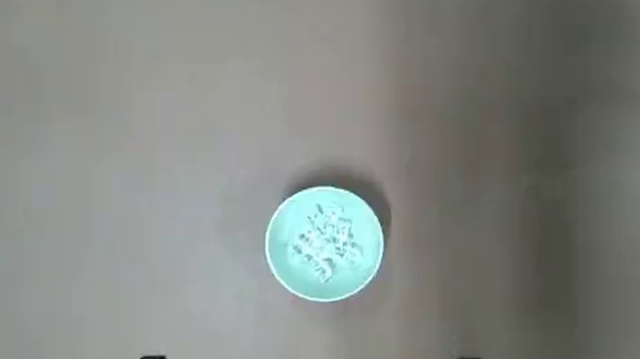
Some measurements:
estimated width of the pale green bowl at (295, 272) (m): 0.137
